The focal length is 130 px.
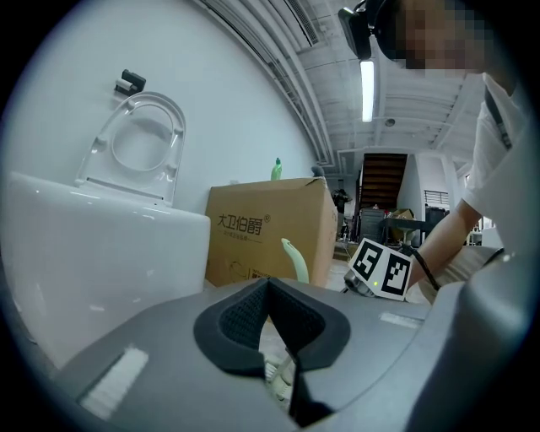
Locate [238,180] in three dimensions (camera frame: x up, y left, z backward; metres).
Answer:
(0.322, 0.286, -1.129)

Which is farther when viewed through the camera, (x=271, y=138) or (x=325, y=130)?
(x=325, y=130)

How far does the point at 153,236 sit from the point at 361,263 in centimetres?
25.8

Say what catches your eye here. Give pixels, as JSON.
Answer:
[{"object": "handle", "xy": [296, 257]}]

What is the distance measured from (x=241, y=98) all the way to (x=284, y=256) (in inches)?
58.97

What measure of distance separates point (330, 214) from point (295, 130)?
2.246 m

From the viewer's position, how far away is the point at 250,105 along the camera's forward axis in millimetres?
1130

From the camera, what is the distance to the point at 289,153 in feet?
6.380

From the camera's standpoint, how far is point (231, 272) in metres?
0.629

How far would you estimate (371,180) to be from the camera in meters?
3.200

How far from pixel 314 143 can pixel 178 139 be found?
2.942 metres

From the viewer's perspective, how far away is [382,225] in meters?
2.047

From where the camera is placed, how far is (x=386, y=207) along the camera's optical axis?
10.743 feet

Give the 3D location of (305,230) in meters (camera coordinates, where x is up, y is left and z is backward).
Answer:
(-0.059, -0.137, -0.470)

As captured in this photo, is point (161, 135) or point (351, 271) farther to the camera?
point (161, 135)

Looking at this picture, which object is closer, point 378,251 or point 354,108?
point 378,251

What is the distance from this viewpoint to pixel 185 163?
0.721 m

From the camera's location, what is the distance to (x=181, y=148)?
0.469m
